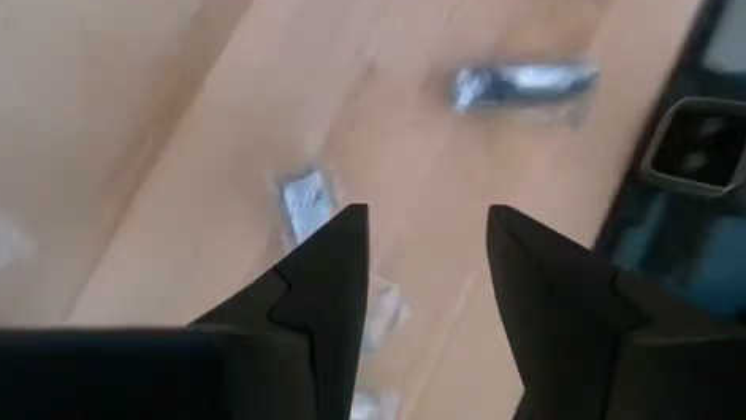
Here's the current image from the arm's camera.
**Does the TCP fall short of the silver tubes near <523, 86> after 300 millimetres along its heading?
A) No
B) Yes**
A

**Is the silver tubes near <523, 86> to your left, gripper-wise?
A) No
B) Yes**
A

